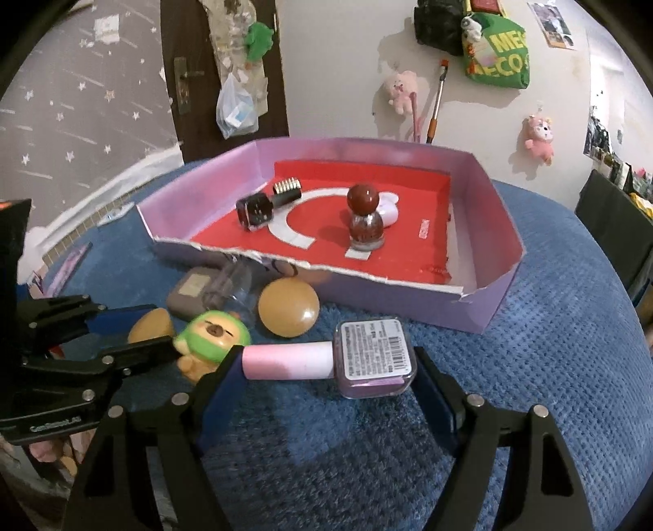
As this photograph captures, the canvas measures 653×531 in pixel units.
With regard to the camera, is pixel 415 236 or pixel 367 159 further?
pixel 367 159

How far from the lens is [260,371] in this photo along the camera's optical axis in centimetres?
10.3

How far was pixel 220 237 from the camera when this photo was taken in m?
0.25

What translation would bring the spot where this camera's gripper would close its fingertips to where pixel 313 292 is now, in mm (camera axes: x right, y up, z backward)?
(-10, 31, -29)

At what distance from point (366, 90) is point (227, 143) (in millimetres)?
774

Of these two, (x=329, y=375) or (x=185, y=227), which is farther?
(x=185, y=227)

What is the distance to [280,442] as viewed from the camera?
10.9 centimetres

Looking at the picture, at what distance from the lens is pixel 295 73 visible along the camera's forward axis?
41.96 inches

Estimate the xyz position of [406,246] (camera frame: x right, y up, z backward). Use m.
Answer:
(0.070, 0.032, -0.213)

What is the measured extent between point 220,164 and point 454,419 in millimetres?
352

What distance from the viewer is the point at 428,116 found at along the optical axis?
98.3 centimetres

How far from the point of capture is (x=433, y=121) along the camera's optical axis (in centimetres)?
91.0

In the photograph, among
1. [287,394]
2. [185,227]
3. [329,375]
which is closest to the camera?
[329,375]

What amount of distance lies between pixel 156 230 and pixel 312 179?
0.737 feet

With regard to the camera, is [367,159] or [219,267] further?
[367,159]

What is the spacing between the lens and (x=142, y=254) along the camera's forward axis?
0.25 metres

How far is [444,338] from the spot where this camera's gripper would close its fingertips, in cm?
7.6

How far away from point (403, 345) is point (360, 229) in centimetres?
12.6

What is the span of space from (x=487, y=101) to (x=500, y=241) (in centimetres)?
127.6

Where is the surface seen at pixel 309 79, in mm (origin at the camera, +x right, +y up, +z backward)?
(-99, 1160, -1073)

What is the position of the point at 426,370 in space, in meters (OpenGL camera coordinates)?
(0.039, -0.034, -0.090)

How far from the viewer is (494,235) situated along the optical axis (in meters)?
0.15

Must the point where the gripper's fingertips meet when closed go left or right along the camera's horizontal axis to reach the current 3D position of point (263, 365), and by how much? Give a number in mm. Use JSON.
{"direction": "left", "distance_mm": 29}

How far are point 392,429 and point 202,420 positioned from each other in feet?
0.30

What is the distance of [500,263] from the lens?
12.8 centimetres

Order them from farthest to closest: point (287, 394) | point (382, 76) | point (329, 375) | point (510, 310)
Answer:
point (382, 76), point (510, 310), point (287, 394), point (329, 375)

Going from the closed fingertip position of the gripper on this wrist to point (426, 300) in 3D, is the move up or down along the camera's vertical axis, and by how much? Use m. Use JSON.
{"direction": "up", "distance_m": 0.027}
